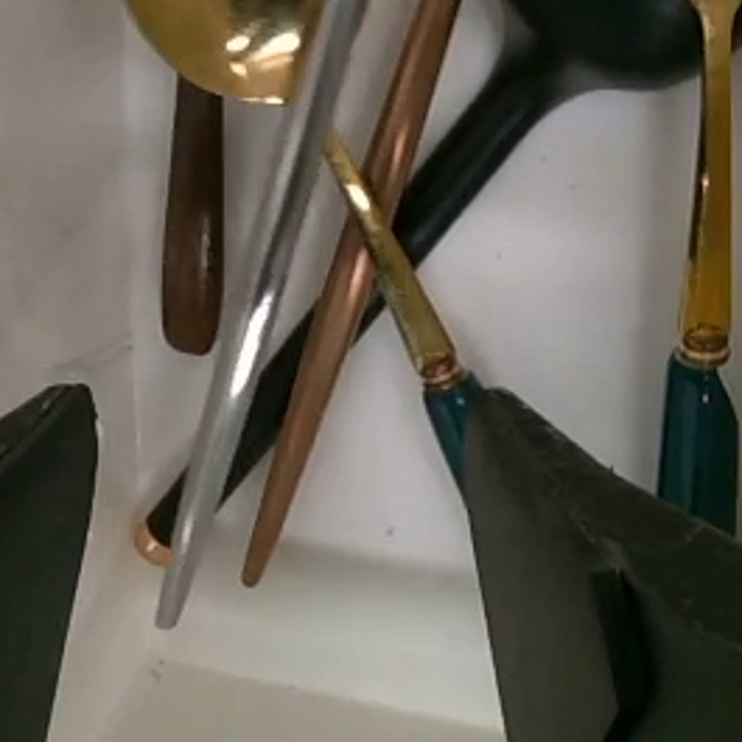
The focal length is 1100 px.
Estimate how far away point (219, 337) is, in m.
0.217
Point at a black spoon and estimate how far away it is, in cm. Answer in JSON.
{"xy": [606, 29], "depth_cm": 15.8}
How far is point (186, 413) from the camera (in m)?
0.224
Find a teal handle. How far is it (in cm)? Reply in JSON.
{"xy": [701, 435], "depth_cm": 17.4}
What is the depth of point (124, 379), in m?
0.222
